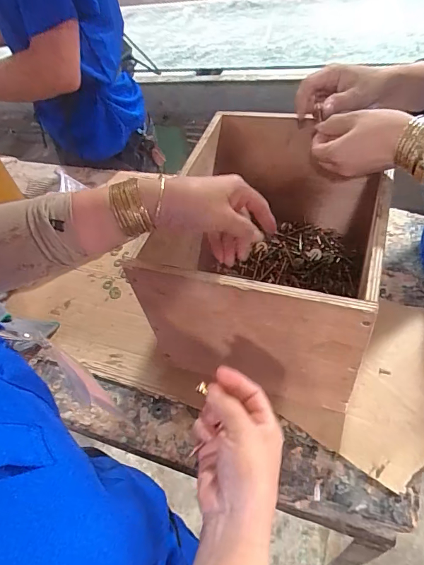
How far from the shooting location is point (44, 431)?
0.238 meters

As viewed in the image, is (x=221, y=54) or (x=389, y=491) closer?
(x=389, y=491)

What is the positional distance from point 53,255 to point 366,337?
0.311 metres

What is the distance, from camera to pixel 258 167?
2.198 feet

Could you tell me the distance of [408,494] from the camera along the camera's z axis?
45.4 cm

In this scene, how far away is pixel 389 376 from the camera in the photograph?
544 mm

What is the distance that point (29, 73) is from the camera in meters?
0.744

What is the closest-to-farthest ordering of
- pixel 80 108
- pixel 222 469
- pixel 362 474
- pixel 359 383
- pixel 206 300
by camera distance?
1. pixel 222 469
2. pixel 206 300
3. pixel 362 474
4. pixel 359 383
5. pixel 80 108

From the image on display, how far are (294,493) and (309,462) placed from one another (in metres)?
0.041

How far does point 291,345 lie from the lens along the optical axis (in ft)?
1.413

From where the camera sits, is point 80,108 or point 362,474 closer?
point 362,474

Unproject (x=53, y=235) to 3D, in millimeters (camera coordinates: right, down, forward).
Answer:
(-151, -45, 373)

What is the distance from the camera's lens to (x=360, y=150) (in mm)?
414

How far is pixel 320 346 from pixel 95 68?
0.766 m

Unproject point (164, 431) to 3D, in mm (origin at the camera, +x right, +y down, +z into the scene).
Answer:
(-67, 208, 548)

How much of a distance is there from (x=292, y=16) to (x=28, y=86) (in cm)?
164.7

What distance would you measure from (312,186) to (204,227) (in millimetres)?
322

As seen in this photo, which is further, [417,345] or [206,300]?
[417,345]

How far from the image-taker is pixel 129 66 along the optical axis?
1044 mm

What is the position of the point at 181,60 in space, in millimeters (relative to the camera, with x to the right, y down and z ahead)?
(-132, -958, 1690)

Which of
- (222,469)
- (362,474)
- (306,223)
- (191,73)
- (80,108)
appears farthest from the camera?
(191,73)

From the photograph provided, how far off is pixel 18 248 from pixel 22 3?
62.7 cm

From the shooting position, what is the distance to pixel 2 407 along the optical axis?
0.229m
